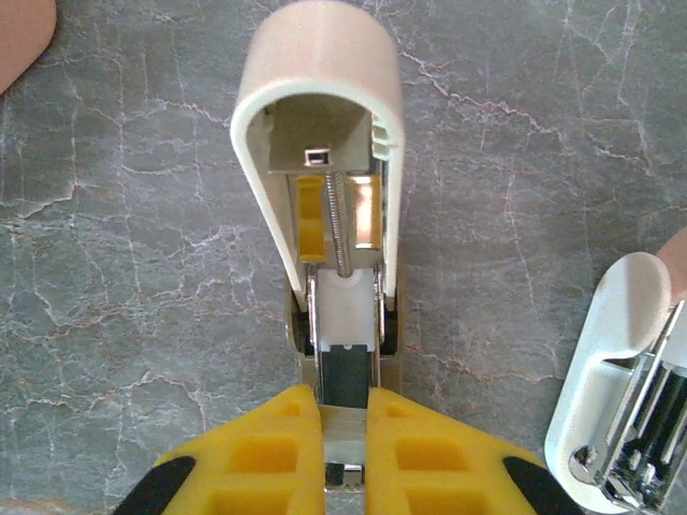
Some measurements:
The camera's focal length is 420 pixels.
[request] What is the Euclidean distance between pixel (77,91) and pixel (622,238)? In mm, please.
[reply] 158mm
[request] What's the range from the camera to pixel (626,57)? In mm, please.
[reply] 110mm
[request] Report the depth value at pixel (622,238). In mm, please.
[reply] 112mm
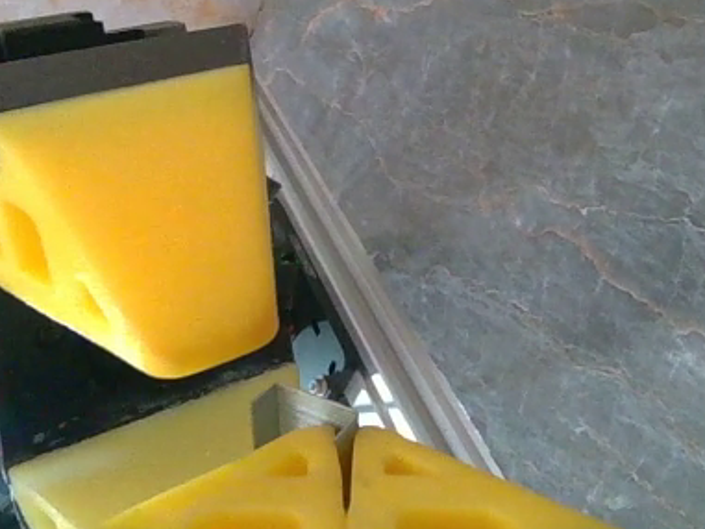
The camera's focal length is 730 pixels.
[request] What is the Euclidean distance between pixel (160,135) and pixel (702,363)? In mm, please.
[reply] 249mm
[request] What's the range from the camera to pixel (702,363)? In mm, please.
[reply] 271mm
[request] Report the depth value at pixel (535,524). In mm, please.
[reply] 69mm
